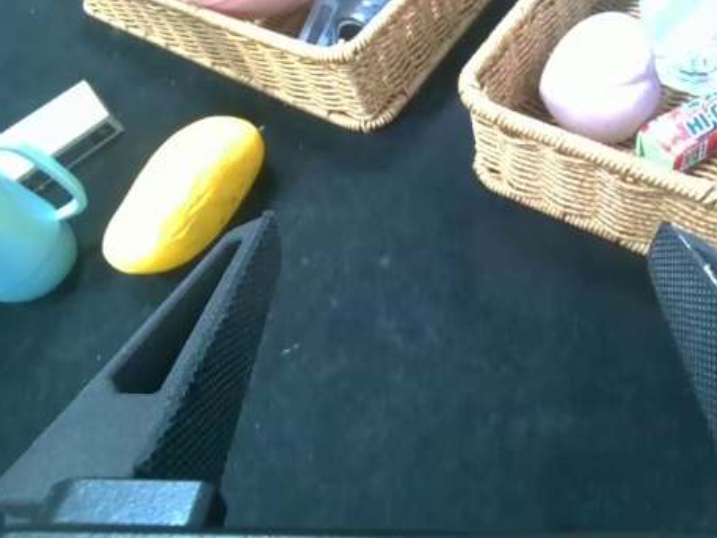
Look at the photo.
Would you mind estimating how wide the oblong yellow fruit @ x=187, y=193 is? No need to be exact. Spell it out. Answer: Six centimetres.
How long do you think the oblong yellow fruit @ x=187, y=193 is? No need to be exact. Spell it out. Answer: Eleven centimetres.
